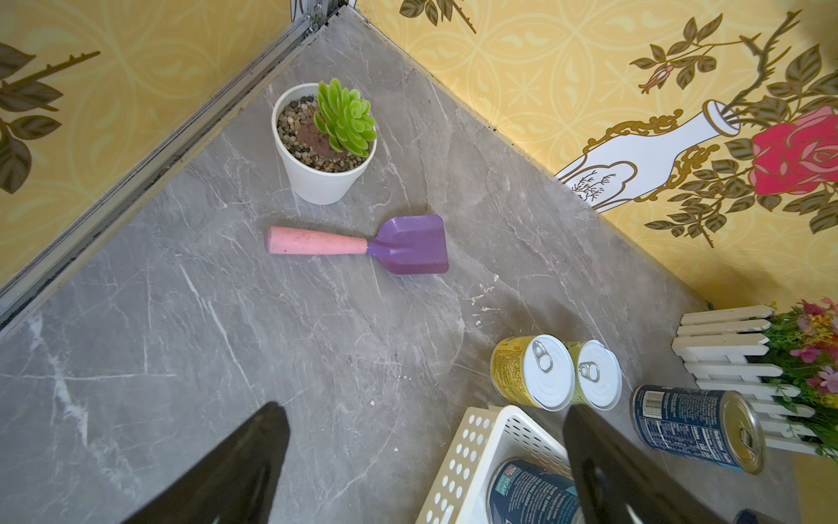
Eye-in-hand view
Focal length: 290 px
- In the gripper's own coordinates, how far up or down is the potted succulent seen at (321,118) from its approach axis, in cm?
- Move 7.2 centimeters up.
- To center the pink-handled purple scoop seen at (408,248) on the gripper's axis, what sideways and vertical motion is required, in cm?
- It's 1.5 centimeters left and 6.6 centimeters down.
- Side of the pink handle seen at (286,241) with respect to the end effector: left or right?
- Pretty sure it's left.
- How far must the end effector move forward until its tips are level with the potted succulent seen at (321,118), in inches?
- Around 8.1 inches forward.
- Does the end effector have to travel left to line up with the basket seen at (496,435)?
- No.
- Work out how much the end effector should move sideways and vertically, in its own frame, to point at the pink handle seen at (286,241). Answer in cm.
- You'd move 13.0 centimeters left and 2.9 centimeters down.
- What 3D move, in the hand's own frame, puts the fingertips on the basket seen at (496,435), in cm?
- You'd move 6.7 centimeters right, 16.6 centimeters down and 10.2 centimeters forward.
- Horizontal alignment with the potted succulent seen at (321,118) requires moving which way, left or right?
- The potted succulent seen at (321,118)? left.
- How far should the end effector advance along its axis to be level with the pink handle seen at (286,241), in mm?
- Roughly 196 millimeters ahead of the tips.
